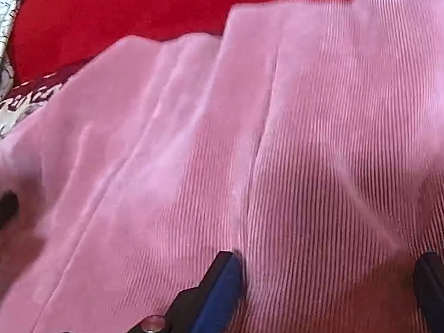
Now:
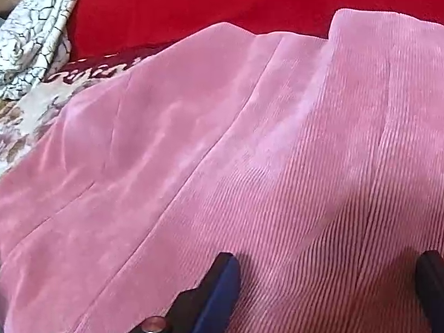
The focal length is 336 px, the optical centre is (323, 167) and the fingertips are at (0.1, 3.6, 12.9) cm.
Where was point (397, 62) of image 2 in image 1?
[286, 53]
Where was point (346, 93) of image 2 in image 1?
[233, 95]
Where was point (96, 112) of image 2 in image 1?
[26, 143]
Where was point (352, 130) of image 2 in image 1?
[237, 136]
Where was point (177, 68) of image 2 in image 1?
[91, 89]
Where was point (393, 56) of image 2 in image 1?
[282, 48]
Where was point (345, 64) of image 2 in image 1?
[234, 64]
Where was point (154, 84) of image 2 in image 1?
[71, 109]
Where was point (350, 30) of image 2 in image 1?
[242, 27]
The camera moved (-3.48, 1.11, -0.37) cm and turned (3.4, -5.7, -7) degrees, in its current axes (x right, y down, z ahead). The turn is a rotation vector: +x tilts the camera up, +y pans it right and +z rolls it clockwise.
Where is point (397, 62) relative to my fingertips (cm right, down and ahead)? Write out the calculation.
Match in image 1: (286, 53)
Lens distortion: too large to triangulate
Depth ~ 16.7 cm
Right of the camera ~ 3.9 cm
Down from the camera ~ -5.5 cm
From the fingertips = (right, down, depth) - fingertips = (3.9, -5.5, 16.7) - (0.1, 3.6, 12.9) = (3.8, -9.1, 3.8) cm
Would the fingertips close on that exact spot? no
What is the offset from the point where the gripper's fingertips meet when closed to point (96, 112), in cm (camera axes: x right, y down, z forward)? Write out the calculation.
Match in image 1: (26, 143)
Lens distortion: too large to triangulate
Depth ~ 18.5 cm
Right of the camera ~ -15.2 cm
Down from the camera ~ -3.7 cm
From the fingertips = (right, down, depth) - fingertips = (-15.2, -3.7, 18.5) - (0.1, 3.6, 12.9) = (-15.3, -7.3, 5.6) cm
Would the fingertips close on that exact spot? no
